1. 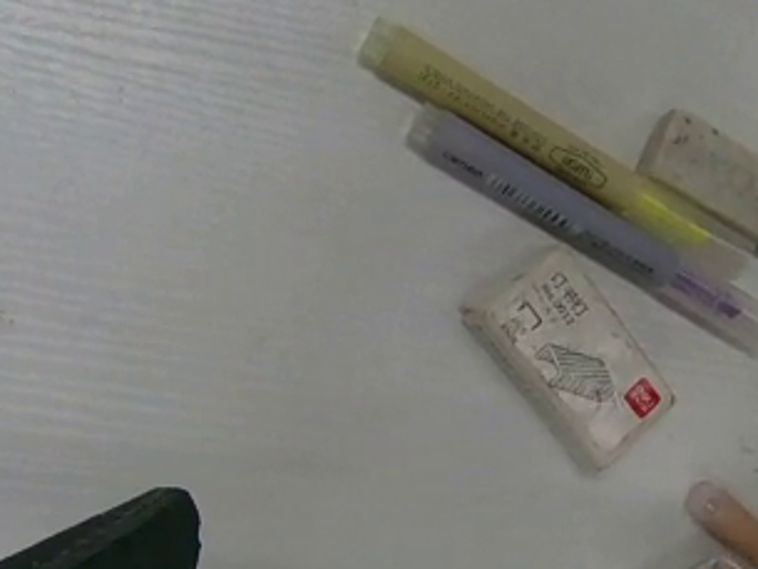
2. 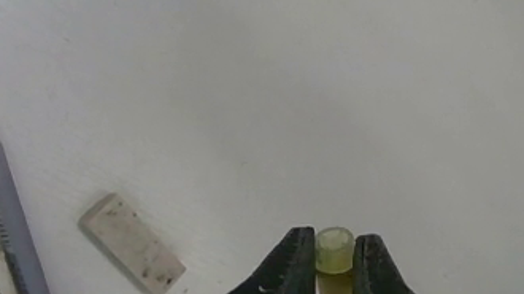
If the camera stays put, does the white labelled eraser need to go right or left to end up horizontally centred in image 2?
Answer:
Right.
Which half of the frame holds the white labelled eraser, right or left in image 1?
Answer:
Right.
